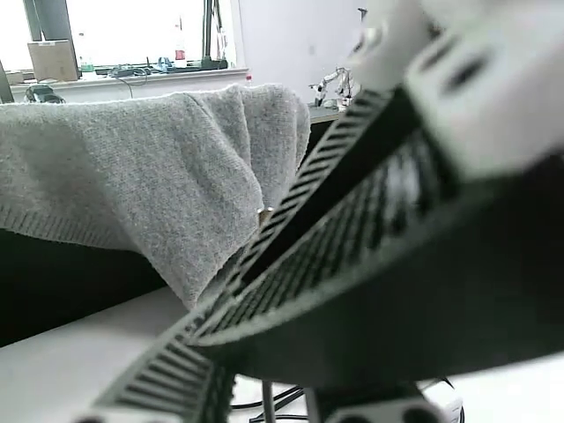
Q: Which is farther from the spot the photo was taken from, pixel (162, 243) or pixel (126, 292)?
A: pixel (126, 292)
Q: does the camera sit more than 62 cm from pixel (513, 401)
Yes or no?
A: No.
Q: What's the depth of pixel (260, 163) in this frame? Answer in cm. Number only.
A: 44.5
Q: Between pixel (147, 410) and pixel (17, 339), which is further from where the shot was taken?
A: pixel (17, 339)
